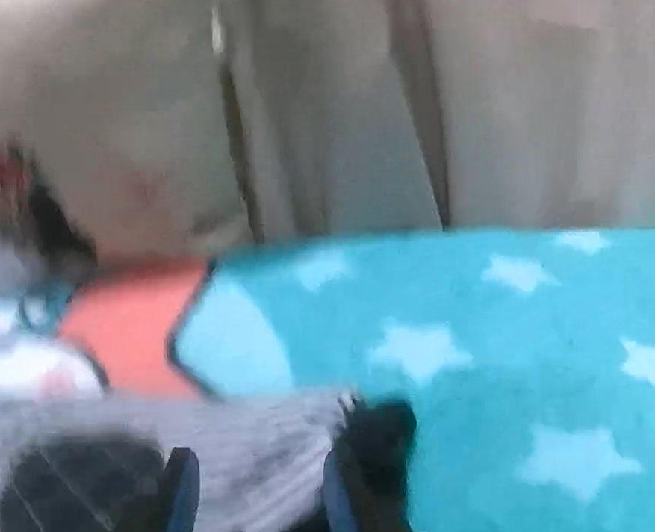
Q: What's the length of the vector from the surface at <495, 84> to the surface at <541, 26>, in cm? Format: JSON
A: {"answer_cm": 6.8}
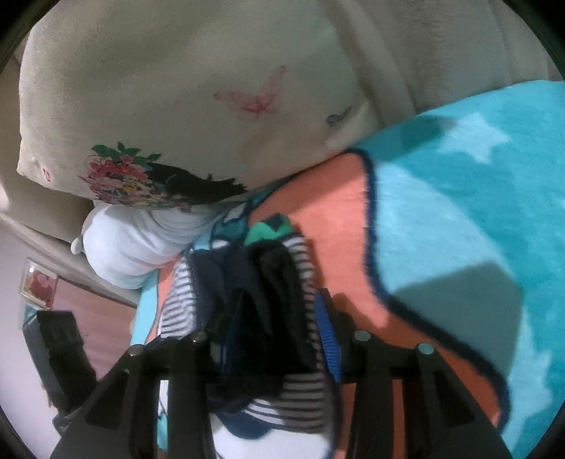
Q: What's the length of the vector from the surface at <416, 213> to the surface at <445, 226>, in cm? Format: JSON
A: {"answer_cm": 2.1}
